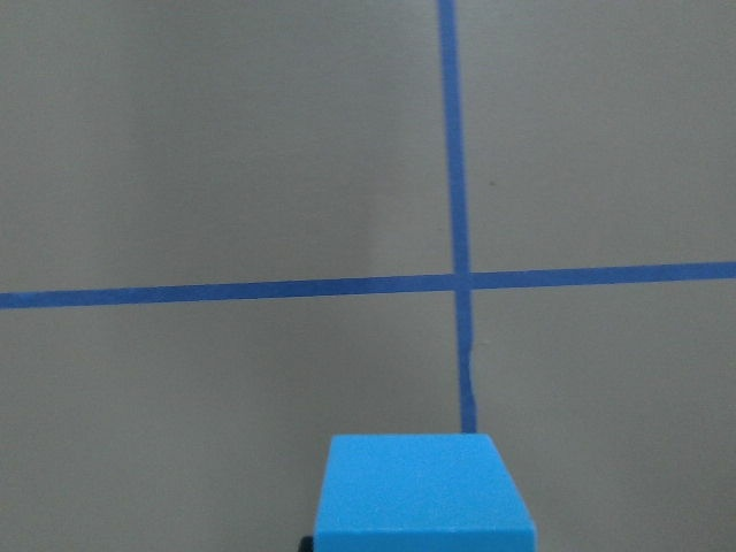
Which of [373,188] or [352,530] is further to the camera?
[373,188]

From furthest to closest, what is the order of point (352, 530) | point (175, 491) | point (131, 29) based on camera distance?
point (175, 491)
point (131, 29)
point (352, 530)

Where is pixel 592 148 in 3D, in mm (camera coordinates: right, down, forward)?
(131, -73, 310)

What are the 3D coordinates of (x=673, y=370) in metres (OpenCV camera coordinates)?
(0.186, 0.059, 0.324)

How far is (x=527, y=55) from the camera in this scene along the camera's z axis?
30.6 centimetres

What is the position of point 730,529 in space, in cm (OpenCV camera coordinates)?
(23.0, 16.2, 33.4)

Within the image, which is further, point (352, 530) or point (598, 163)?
point (598, 163)

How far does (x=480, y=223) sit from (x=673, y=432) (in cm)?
17.8

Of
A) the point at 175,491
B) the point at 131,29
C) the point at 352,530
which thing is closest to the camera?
the point at 352,530

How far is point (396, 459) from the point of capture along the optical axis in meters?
0.145

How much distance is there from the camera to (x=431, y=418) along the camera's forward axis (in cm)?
32.9

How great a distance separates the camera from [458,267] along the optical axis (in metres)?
0.319

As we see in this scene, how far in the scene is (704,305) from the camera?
1.047 feet

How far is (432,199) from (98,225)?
20.2 cm

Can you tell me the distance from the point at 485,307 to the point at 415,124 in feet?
0.383

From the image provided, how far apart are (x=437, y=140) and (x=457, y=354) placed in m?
0.129

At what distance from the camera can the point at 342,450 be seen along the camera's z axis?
0.497ft

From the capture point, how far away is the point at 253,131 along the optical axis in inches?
12.30

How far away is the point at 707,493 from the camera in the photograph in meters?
0.332

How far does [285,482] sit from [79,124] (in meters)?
0.251

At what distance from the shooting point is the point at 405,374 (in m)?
0.326

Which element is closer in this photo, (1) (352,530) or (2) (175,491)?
(1) (352,530)

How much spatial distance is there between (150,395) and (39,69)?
20.5cm
